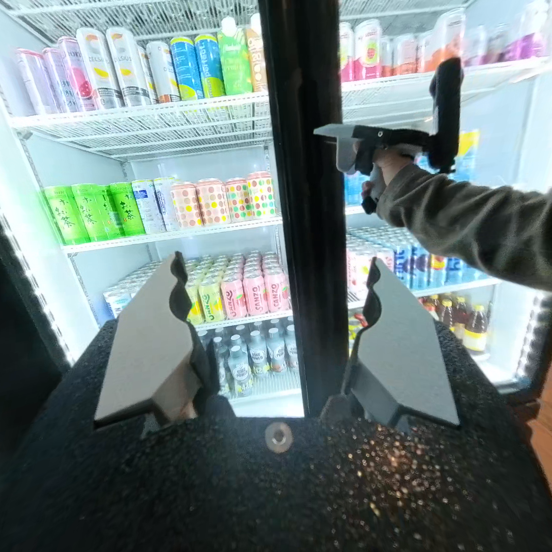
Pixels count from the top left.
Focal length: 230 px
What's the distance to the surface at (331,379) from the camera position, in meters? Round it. roughly 0.63 m
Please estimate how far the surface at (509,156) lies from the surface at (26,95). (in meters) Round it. roughly 1.28 m
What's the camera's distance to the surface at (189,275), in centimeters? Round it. roughly 80 cm
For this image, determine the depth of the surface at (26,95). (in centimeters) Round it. roughly 56 cm
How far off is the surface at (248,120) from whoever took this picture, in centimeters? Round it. roughly 66 cm
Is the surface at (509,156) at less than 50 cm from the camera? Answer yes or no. no
